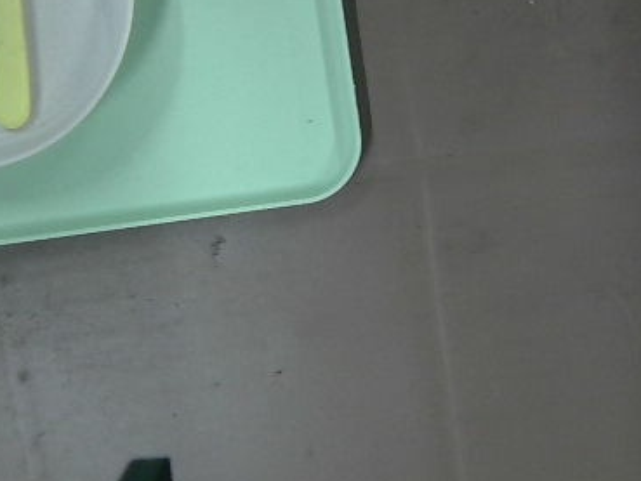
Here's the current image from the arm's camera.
Prompt: The surface at (75, 138) — depth?
Response: Around 45.6cm.

Prompt: What depth would a depth sensor at the camera report for the surface at (494, 65)?
Response: 44.1cm or so.

Prompt: Give the depth of the surface at (476, 54) relative to the camera.
Response: Depth: 44.0cm.

Prompt: Find the depth of the surface at (572, 431).
Response: 47.6cm.

Prompt: Depth of the surface at (155, 395) from the viewer?
Response: 48.1cm or so.

Prompt: What's the depth to the surface at (172, 49)?
Response: The surface at (172, 49) sits about 44.6cm away.

Prompt: Find the depth of the surface at (278, 296).
Response: About 46.8cm.

